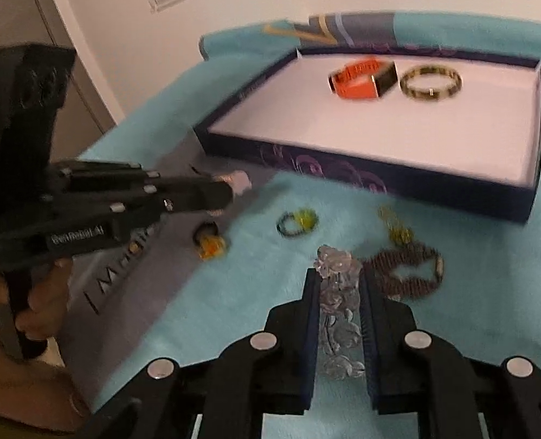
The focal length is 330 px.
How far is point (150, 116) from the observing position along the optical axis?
49.4 cm

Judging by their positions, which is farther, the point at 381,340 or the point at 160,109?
the point at 160,109

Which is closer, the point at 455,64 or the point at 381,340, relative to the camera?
the point at 381,340

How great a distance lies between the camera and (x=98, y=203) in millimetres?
150

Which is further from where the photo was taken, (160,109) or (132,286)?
(160,109)

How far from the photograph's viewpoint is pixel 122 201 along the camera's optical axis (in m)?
0.160

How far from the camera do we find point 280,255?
21.4 centimetres

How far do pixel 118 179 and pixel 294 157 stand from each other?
129 mm

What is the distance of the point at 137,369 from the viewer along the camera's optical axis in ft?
0.631

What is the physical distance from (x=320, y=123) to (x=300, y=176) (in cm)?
7.2

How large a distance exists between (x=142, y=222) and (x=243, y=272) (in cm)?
7.8

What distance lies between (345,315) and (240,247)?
0.118m

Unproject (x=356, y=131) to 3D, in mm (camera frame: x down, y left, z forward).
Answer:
(-75, -72, 270)

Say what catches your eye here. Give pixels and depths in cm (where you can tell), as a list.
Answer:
- dark blue tray (388, 178): 19.9 cm
- clear crystal bracelet (335, 309)
- orange watch band (362, 80)
- orange ring (211, 244)
- dark red beaded bracelet (409, 270)
- green-yellow ring (298, 222)

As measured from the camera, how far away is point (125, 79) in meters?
1.116

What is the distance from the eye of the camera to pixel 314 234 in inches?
8.43

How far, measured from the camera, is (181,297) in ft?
0.724

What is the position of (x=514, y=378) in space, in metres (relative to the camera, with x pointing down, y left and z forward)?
(0.038, -0.052, 0.054)
